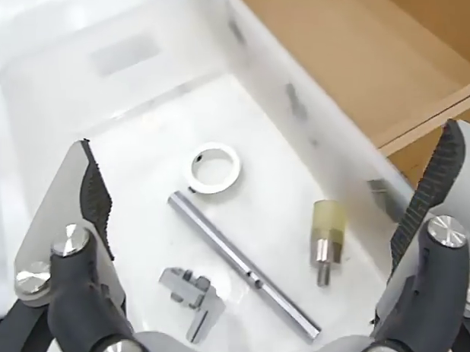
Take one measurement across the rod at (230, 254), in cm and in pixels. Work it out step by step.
Actual size ≈ 15.6 cm
Edge pixels: (170, 196), (316, 337)
Size in pixels = √((316 − 170)² + (337 − 196)²) = 203 px
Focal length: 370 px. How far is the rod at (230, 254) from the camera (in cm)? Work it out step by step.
Depth = focal length × actual size ÷ size in pixels = 370 × 15.6 ÷ 203 = 28.4 cm
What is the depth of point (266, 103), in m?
0.354
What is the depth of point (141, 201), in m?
0.313
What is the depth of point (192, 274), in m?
0.273
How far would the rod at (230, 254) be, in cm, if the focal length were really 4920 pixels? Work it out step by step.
Depth = focal length × actual size ÷ size in pixels = 4920 × 15.6 ÷ 203 = 378.1 cm
